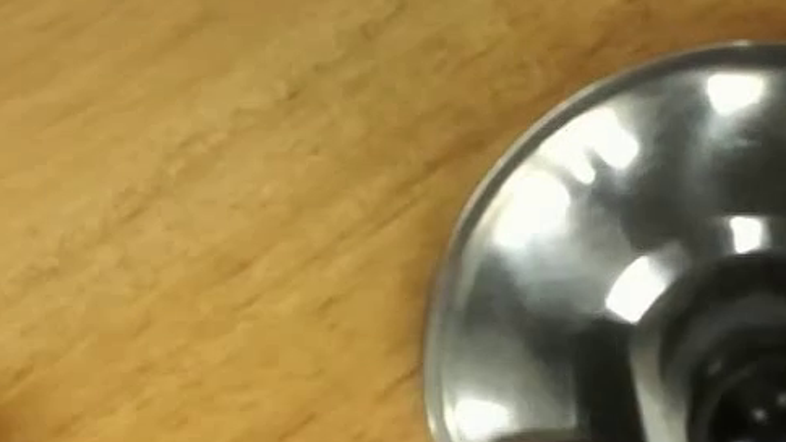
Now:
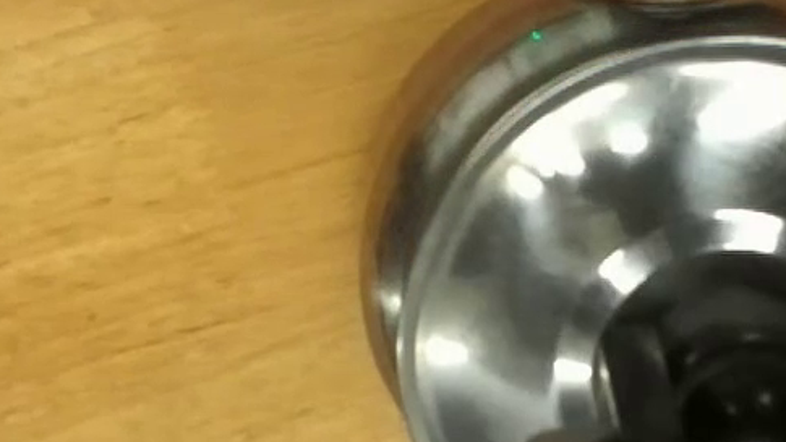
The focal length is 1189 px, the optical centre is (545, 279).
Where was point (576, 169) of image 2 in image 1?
moved
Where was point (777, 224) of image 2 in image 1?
moved
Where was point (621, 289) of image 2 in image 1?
moved
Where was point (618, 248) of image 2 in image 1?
moved
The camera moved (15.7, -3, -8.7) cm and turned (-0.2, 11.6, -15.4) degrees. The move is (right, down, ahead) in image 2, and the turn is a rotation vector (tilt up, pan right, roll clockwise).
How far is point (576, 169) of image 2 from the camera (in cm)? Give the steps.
In image 1: it moved, so can't triangulate
Depth by eye ~ 17.2 cm
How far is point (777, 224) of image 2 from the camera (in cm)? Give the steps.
In image 1: it moved, so can't triangulate
Depth by eye ~ 17.4 cm
